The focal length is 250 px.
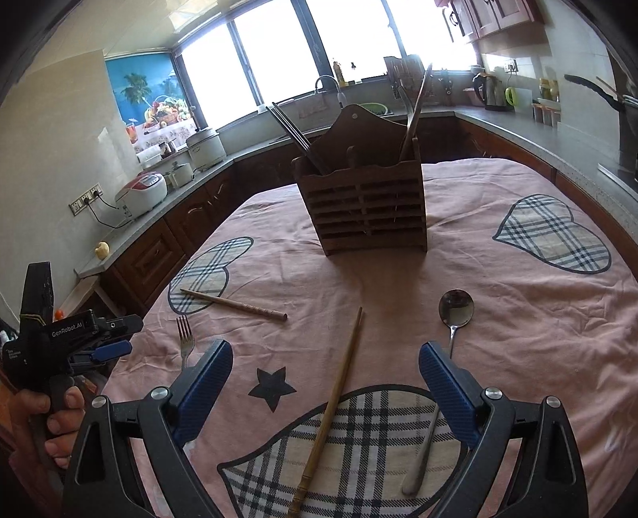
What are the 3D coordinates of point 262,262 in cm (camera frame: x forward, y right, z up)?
(37.0, -9.5, 1.6)

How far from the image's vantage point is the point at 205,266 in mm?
423

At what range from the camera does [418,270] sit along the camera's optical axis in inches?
10.43

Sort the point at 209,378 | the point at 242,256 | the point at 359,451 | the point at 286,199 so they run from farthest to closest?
the point at 286,199, the point at 242,256, the point at 359,451, the point at 209,378

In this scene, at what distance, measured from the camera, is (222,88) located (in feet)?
5.24

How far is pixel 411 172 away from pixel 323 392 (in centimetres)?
23.0

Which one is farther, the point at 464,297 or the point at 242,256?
the point at 242,256

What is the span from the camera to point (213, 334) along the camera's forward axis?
0.914ft

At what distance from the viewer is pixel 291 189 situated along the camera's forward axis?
601mm

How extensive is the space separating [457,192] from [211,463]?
510 mm

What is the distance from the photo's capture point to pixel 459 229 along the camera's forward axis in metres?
0.30

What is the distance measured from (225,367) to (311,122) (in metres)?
1.96

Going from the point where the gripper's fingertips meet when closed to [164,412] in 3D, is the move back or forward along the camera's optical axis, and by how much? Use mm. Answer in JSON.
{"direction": "back", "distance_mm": 71}

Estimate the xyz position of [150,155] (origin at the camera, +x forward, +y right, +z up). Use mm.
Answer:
(1300, -1260, 856)

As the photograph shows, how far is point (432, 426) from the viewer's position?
139 mm

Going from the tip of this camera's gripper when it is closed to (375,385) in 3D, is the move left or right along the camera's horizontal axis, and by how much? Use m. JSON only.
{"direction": "right", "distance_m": 0.041}

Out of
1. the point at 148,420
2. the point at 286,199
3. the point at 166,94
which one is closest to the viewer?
the point at 148,420

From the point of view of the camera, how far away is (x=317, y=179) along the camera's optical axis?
0.27 metres

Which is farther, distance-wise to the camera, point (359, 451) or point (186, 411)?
point (359, 451)

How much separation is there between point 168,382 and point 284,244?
270 millimetres

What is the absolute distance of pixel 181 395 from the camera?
0.07 metres

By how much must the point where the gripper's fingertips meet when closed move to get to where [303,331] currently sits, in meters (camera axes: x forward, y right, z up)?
(0.117, -0.022, -0.023)

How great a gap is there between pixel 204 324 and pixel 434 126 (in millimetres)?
1412

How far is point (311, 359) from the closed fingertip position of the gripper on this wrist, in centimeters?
10.1

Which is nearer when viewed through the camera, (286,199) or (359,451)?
(359,451)

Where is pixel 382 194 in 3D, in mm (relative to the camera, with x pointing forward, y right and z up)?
(260, 66, 88)

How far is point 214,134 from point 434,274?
1.78m
